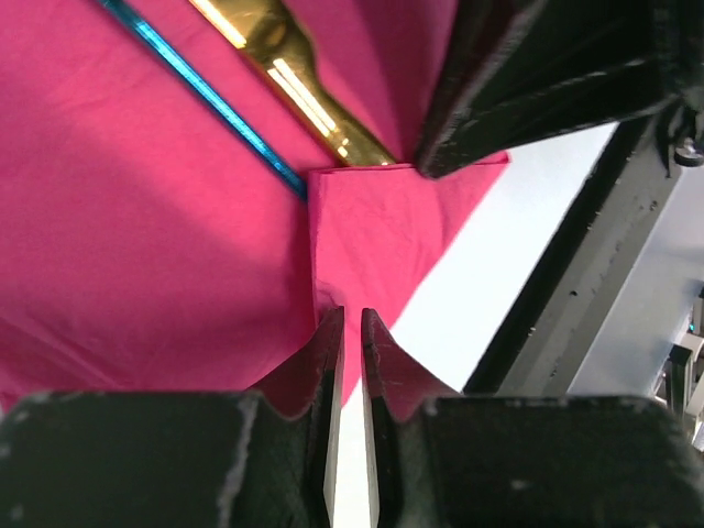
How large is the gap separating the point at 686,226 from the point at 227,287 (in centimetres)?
58.4

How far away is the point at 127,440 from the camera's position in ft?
0.106

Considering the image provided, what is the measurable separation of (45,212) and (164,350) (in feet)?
0.158

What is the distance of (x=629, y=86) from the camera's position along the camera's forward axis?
13.0 centimetres

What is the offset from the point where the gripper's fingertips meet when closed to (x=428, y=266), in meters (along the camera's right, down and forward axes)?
(0.033, -0.018, 0.038)

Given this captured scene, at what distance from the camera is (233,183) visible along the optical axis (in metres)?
0.123

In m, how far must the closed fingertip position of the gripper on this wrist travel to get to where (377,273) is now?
0.027

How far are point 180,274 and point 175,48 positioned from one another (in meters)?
0.058

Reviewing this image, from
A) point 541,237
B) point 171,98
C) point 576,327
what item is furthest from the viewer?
point 576,327

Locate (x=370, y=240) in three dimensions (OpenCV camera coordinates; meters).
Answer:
(0.005, -0.010, 0.161)

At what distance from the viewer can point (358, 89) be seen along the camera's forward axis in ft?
0.468

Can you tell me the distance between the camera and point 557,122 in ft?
0.472

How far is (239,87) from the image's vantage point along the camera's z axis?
11.7 cm

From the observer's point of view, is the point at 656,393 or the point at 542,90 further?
the point at 656,393

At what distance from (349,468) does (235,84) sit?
0.567 ft

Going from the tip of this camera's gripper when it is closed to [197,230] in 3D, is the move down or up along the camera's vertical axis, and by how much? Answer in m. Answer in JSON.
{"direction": "up", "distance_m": 0.028}

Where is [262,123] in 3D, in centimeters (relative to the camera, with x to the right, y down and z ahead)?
(-2.7, -4.2, 12.4)

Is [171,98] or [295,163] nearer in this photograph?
[171,98]

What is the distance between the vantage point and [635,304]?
0.457m

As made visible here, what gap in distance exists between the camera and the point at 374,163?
154 millimetres

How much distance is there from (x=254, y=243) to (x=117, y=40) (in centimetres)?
6.2

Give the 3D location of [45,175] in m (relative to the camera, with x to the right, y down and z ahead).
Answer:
(-0.069, -0.020, 0.094)

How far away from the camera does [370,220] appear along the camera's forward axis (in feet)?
0.520

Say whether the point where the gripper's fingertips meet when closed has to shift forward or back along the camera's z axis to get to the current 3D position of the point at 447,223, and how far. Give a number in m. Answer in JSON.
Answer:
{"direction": "forward", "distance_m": 0.038}

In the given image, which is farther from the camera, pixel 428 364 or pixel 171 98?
pixel 428 364

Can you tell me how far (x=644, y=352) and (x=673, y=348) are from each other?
0.194 m

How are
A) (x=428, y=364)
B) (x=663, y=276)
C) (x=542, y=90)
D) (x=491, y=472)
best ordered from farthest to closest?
1. (x=663, y=276)
2. (x=428, y=364)
3. (x=542, y=90)
4. (x=491, y=472)
